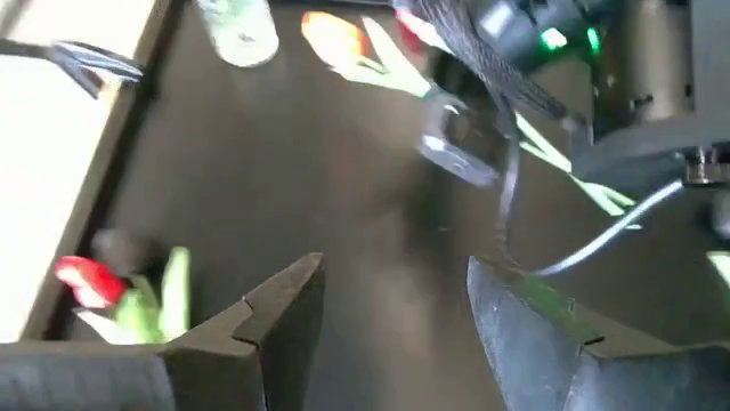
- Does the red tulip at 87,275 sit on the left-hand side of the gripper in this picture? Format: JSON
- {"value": true}
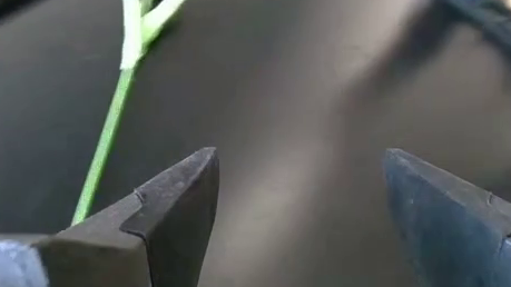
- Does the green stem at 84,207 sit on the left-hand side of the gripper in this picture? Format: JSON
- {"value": true}
